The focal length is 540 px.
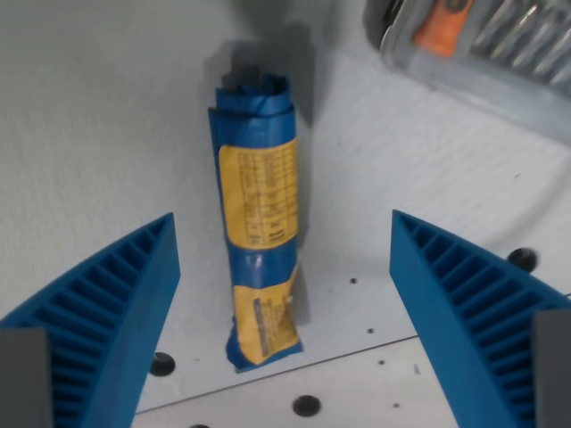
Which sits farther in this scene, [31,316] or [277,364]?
[277,364]

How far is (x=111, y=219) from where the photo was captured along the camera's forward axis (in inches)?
10.80

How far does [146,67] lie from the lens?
241 mm

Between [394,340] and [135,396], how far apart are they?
222 mm

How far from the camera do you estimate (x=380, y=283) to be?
0.973 feet

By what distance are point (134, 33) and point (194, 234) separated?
10.1cm

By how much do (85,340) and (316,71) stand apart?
17.5 cm

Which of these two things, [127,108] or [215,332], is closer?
[127,108]

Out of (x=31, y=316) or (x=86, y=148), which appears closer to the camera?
(x=31, y=316)

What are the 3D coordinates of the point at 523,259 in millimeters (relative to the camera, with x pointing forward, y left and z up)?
(293, -126, -22)

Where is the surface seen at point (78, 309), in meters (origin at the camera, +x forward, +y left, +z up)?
(0.109, 0.042, -0.018)

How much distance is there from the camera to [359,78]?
0.806 ft

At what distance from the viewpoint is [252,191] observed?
0.767 ft

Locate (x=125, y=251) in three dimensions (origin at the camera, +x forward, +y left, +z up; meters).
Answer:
(0.128, 0.038, -0.008)

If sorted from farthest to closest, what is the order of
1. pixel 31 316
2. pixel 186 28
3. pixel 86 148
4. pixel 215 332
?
pixel 215 332, pixel 86 148, pixel 186 28, pixel 31 316

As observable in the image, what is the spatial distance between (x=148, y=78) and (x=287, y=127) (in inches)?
2.75

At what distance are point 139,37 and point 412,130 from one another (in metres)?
0.131

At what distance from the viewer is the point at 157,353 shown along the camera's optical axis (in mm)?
314

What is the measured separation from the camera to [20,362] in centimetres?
8.9

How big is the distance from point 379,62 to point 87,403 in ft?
0.644

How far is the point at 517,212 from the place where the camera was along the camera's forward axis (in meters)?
0.279

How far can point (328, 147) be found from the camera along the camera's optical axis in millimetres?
260

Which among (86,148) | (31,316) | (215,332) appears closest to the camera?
(31,316)
